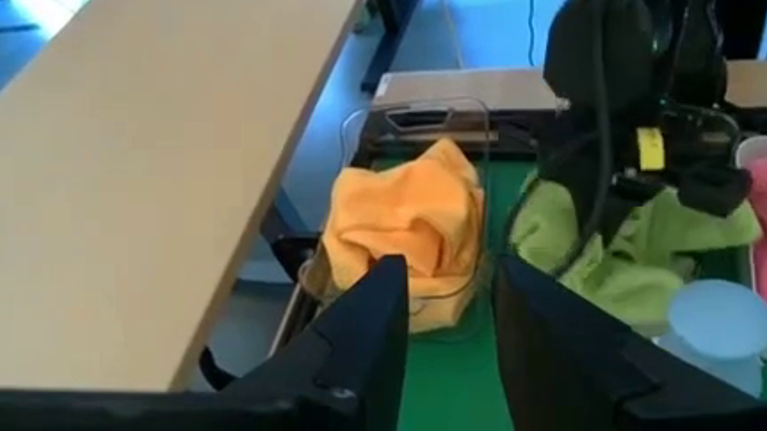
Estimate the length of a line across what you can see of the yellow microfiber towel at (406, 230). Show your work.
Physical size ≈ 15.6 cm
Endpoints: (390, 170), (433, 328)
Apparent size = √((433 − 390)² + (328 − 170)²) = 164 px
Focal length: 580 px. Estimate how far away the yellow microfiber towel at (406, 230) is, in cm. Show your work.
Distance = focal length × physical size ÷ apparent size = 580 × 15.6 ÷ 164 = 55.2 cm
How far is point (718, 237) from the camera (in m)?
0.461
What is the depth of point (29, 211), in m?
0.870
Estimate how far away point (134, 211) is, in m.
0.802
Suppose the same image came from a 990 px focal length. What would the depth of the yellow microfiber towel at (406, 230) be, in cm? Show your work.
Distance = focal length × physical size ÷ apparent size = 990 × 15.6 ÷ 164 = 94.2 cm
